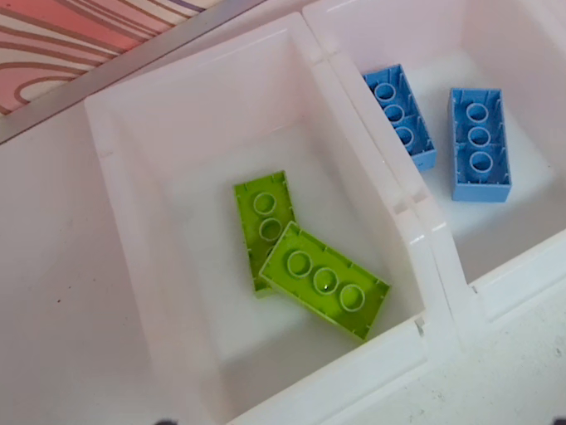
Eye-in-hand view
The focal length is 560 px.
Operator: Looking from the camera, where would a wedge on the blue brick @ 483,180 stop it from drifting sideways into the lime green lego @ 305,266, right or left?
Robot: Left
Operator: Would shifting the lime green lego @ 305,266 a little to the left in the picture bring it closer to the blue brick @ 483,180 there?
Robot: No
